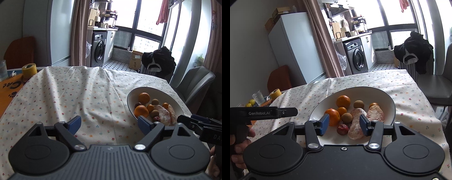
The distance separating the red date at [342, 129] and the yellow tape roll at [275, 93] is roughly 549 mm.
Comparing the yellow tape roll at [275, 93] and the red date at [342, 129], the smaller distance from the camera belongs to the red date.
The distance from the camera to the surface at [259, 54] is 980 mm.
